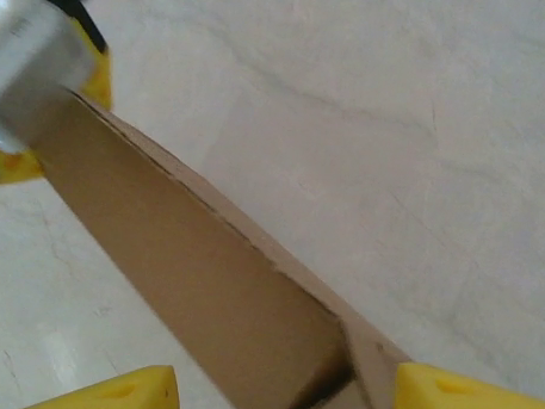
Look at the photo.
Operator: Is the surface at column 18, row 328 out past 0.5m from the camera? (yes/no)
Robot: no
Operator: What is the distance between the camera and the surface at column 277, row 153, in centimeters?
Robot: roughly 36.2cm
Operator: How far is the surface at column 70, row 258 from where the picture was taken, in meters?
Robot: roughly 0.346m
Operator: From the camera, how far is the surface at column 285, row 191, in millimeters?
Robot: roughly 347mm
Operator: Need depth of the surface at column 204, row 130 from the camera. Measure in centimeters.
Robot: roughly 38.0cm
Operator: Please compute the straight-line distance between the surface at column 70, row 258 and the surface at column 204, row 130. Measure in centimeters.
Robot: roughly 14.1cm
